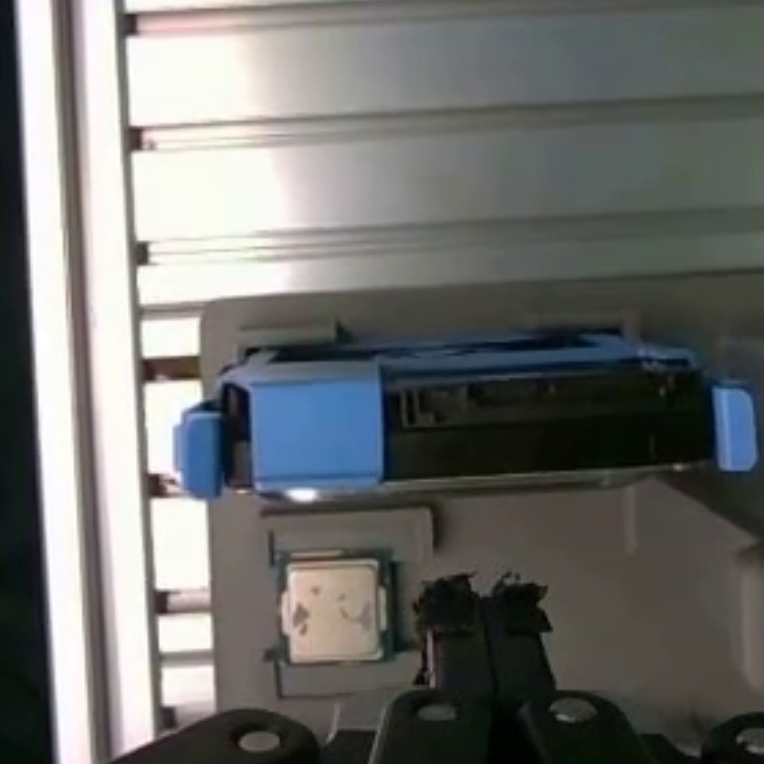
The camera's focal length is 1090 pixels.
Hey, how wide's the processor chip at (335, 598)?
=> About 3.4 cm
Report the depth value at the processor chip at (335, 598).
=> About 34.9 cm
